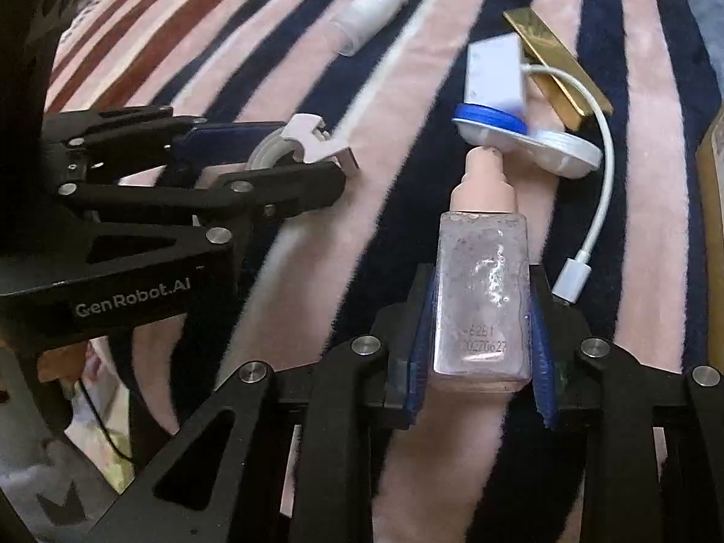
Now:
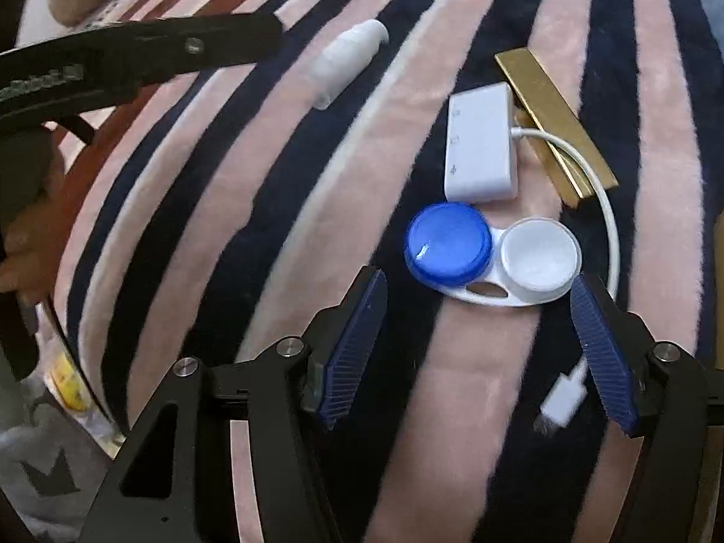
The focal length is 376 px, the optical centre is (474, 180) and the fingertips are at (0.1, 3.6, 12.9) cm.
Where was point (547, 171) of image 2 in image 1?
[551, 103]
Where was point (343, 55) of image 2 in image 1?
[369, 9]
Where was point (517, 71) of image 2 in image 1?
[524, 25]
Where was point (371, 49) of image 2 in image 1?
[393, 7]
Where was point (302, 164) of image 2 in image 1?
[331, 98]
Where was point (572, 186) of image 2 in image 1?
[574, 109]
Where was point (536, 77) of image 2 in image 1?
[540, 30]
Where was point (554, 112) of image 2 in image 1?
[557, 57]
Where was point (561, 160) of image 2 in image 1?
[565, 90]
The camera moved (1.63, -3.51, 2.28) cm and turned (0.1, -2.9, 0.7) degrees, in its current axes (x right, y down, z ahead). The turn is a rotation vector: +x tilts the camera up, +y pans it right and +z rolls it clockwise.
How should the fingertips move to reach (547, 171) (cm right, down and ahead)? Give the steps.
In image 1: (551, 103)
Lens distortion: small
With the camera's turn undone = (551, 103) rotated by (-0.1, 2.9, -0.7) degrees = (570, 102)
Parallax in y = 102 − 171 = -69 px
Pixels from centre = 102 − 180 = -78 px
Depth = (focal length × move down − pixels from centre × move ahead) / parallax = (376 × (-3.51) − (-78) × 2.28) / (-69) = (-1319.76 − (-177.84)) / (-69) = -1141.92 / (-69) = 16.5 cm
Right of the camera = (x − centre x) × depth / focal length = (547 − 474) × 16.5 / 376 = 3.2 cm
Down from the camera = (y − centre y) × depth / focal length = (171 − 180) × 16.5 / 376 = -0.4 cm
Offset = (right, down, depth) − fingertips = (3.2, -0.4, 16.5) − (0.1, 3.6, 12.9) = (3.1, -4.0, 3.6) cm
Between the fingers? no
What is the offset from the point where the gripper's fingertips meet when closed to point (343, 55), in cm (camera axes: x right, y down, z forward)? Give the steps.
In image 1: (369, 9)
Lens distortion: large, but it has little effect on this depth
With the camera's turn undone = (369, 9) rotated by (-0.1, 2.9, -0.7) degrees = (387, 13)
Parallax in x = 387 − 343 = 44 px
Pixels from centre = 387 − 474 = -87 px
Depth = (focal length × move right − pixels from centre × move ahead) / parallax = (376 × 1.63 − (-87) × 2.28) / 44 = (612.88 − (-198.36)) / 44 = 811.24 / 44 = 18.4 cm
Right of the camera ≈ -7.0 cm
Down from the camera ≈ -6.7 cm
Offset = (right, down, depth) − fingertips = (-7.0, -6.7, 18.4) − (0.1, 3.6, 12.9) = (-7.1, -10.3, 5.5) cm
Between the fingers? no
